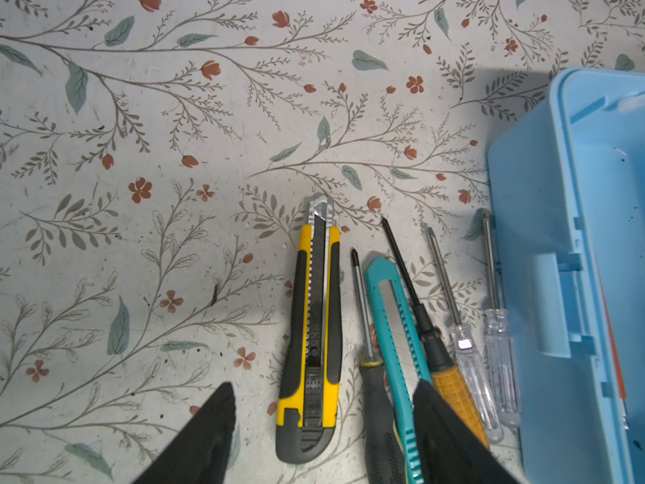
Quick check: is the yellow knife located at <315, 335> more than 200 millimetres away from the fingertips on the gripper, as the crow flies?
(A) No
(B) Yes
(A)
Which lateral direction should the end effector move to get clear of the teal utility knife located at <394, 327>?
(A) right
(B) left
(B)
